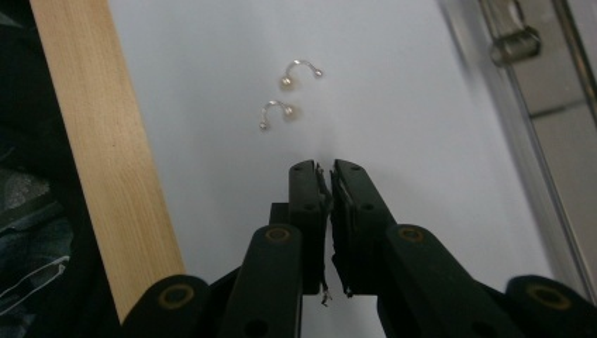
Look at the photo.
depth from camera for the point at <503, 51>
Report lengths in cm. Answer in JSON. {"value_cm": 9.7}
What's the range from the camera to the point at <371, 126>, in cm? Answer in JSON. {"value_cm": 11.9}
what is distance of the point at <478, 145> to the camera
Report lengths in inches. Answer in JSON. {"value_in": 4.5}
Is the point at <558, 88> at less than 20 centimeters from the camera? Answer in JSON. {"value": true}
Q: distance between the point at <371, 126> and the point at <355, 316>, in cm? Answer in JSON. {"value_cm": 7.5}
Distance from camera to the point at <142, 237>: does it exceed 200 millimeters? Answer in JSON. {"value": false}
